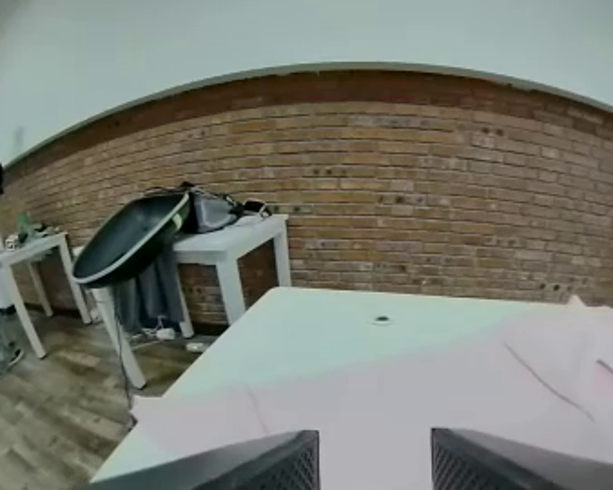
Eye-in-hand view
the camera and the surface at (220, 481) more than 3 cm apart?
Yes
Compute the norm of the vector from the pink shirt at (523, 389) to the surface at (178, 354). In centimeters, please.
175.0 cm
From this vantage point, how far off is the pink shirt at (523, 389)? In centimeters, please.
17.9 cm
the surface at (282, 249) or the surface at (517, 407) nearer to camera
The surface at (517, 407)
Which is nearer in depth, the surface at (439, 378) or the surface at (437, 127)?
The surface at (439, 378)
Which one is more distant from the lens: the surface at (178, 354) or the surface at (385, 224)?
The surface at (178, 354)
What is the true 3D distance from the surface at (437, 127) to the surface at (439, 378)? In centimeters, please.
122.4 cm
